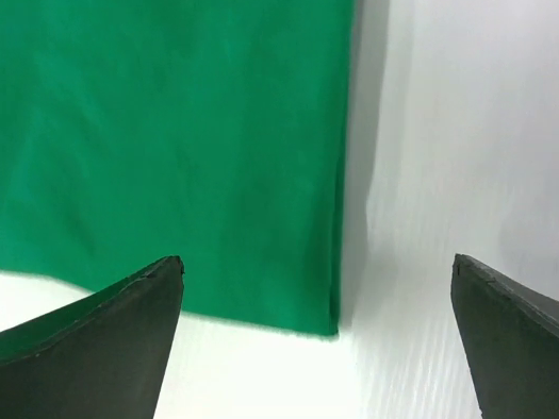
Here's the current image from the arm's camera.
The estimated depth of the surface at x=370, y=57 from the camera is 19.0 centimetres.
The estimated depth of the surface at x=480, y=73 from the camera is 17.0 centimetres.
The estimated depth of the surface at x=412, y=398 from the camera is 17.9 centimetres.
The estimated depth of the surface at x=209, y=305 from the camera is 21.3 centimetres.
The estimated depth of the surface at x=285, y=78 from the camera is 20.1 centimetres.
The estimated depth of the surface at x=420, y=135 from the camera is 18.0 centimetres.
